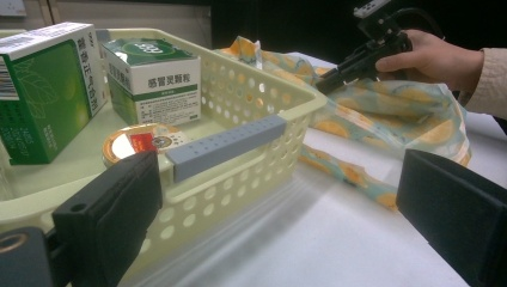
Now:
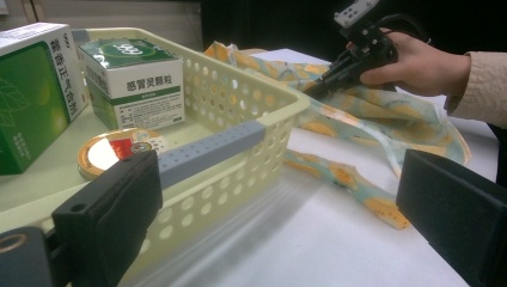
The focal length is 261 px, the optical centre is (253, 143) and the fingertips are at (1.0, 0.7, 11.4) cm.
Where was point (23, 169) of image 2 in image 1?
[50, 159]
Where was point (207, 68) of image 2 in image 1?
[224, 68]
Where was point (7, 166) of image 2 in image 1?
[37, 156]
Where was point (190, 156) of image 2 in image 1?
[209, 148]
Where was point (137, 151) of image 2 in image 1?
[157, 145]
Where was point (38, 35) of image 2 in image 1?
[67, 33]
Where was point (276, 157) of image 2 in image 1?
[292, 153]
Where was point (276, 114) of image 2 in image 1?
[293, 111]
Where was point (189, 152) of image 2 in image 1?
[208, 144]
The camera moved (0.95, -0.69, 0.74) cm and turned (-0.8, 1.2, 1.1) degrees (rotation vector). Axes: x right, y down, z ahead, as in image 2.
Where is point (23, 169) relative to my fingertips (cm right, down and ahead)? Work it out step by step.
Same point in image 1: (50, 159)
Lens distortion: small
Corrected for the turn = (50, 159) rotated by (0.8, -1.2, -1.1) degrees = (42, 160)
Shift in x = 42 − 23 = 19 px
Pixels from centre = 42 − 253 = -211 px
Depth = (focal length × move right − pixels from centre × move ahead) / shift = (261 × 0.95 − (-211) × 0.74) / 19 = (247.95 − (-156.14)) / 19 = 404.09 / 19 = 21.3 cm
Right of the camera ≈ -19.1 cm
Down from the camera ≈ 2.1 cm
From the fingertips = (right, down, depth) − fingertips = (-19.1, 2.1, 21.3) − (1.0, 0.7, 11.4) = (-20.1, 1.4, 9.9) cm
If I closed now, would that point be between the fingertips? no
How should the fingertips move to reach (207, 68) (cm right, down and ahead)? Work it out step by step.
Same point in image 1: (224, 68)
Lens distortion: small
Corrected for the turn = (224, 68) rotated by (0.8, -1.2, -1.1) degrees = (217, 64)
Shift in x = 217 − 207 = 10 px
Pixels from centre = 217 − 253 = -36 px
Depth = (focal length × move right − pixels from centre × move ahead) / shift = (261 × 0.95 − (-36) × 0.74) / 10 = (247.95 − (-26.64)) / 10 = 274.59 / 10 = 27.5 cm
Right of the camera = (x − centre x) × depth / focal length = (207 − 253) × 27.5 / 261 = -4.8 cm
Down from the camera = (y − centre y) × depth / focal length = (68 − 143) × 27.5 / 261 = -7.9 cm
From the fingertips = (right, down, depth) − fingertips = (-4.8, -7.9, 27.5) − (1.0, 0.7, 11.4) = (-5.8, -8.6, 16.1) cm
If I closed now, would that point be between the fingertips? no
